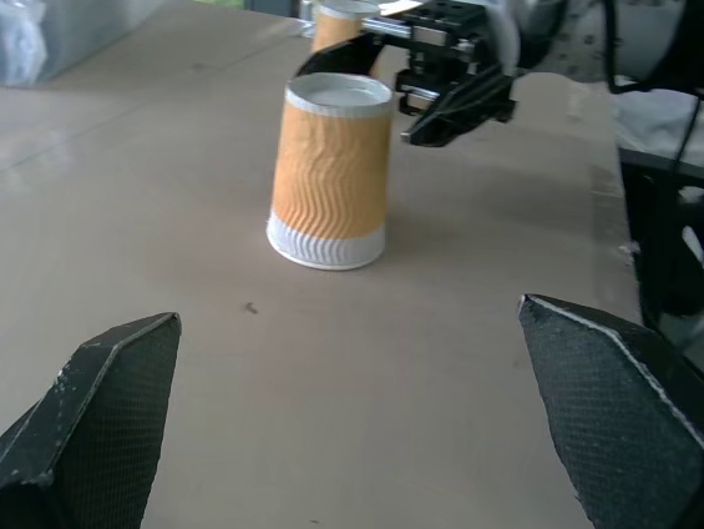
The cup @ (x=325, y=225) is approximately 0.06 m in width.
